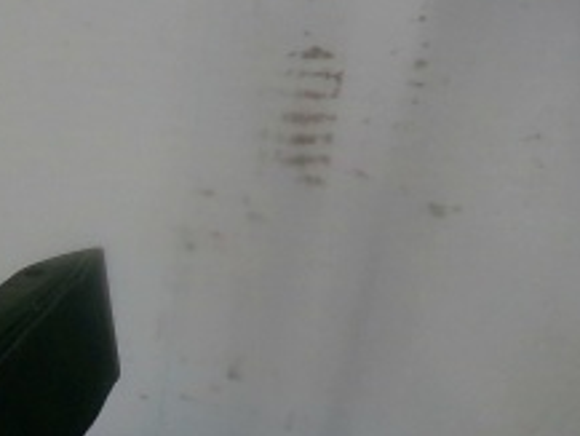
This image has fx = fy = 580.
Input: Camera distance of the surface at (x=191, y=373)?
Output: Looks like 33.0 cm.
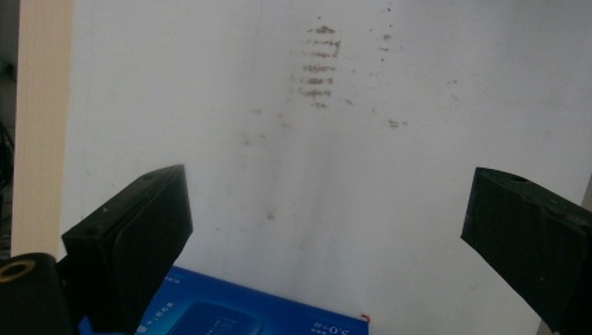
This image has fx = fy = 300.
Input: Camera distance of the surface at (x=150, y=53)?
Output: Looks like 30.3 cm.
